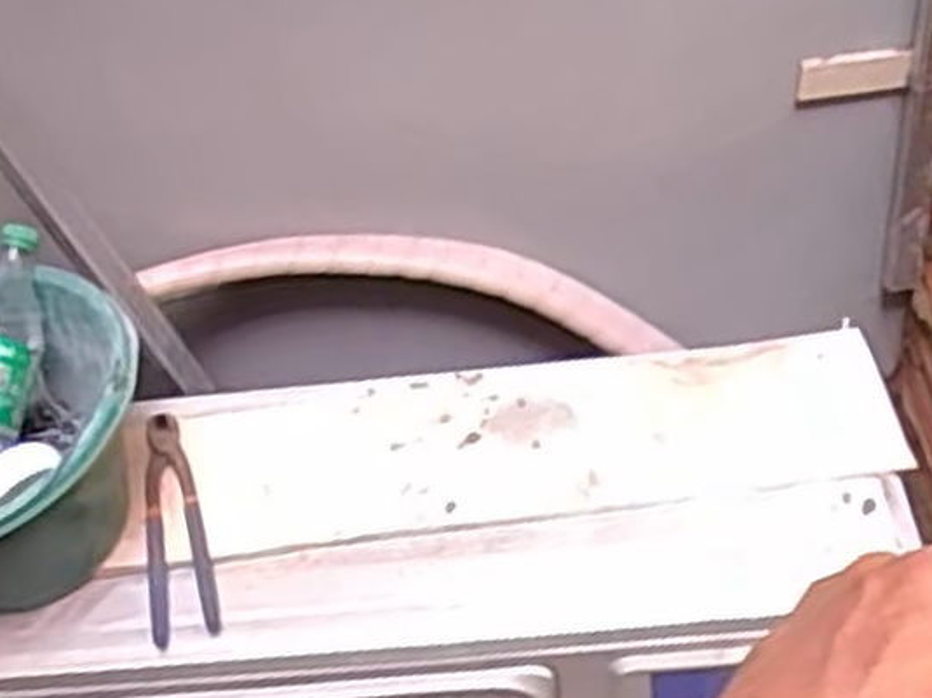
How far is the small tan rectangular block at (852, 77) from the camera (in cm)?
124.0
